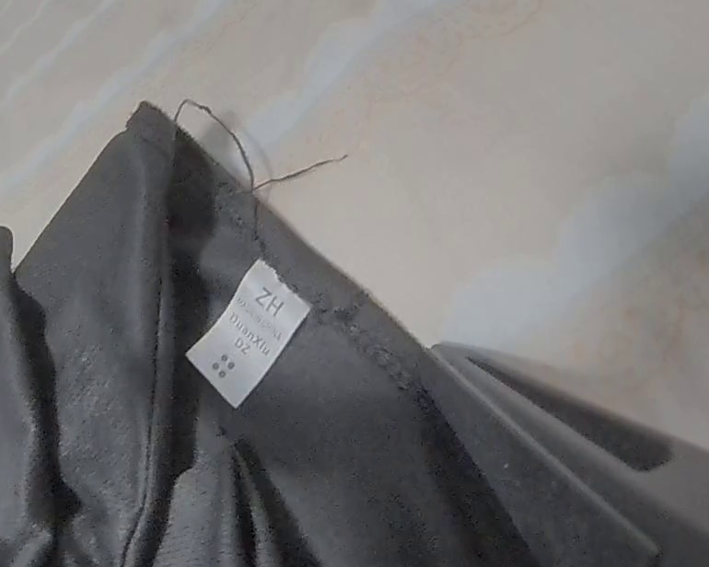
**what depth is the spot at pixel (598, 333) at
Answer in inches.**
3.7 inches

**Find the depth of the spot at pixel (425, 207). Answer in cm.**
11.2 centimeters

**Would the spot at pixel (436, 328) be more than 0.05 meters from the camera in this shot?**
yep

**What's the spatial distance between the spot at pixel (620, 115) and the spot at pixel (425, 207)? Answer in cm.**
4.6 centimeters

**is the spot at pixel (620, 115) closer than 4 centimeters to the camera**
nope

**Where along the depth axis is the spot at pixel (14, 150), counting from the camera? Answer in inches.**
8.0 inches

